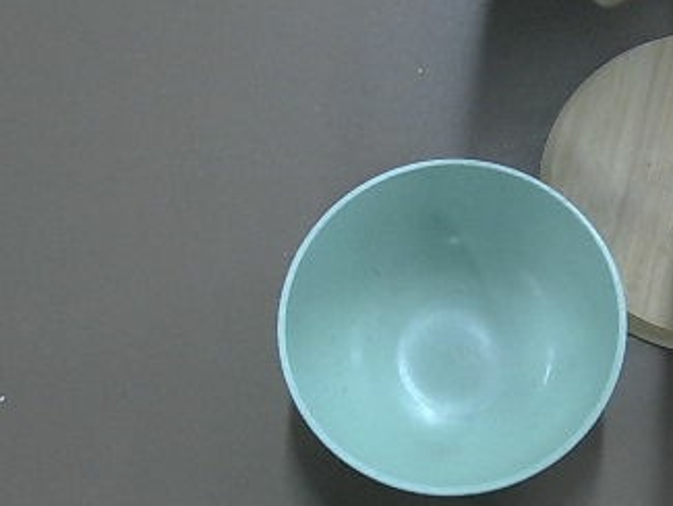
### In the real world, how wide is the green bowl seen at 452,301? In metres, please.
0.134 metres

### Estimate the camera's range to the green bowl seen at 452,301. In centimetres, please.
41.9 centimetres

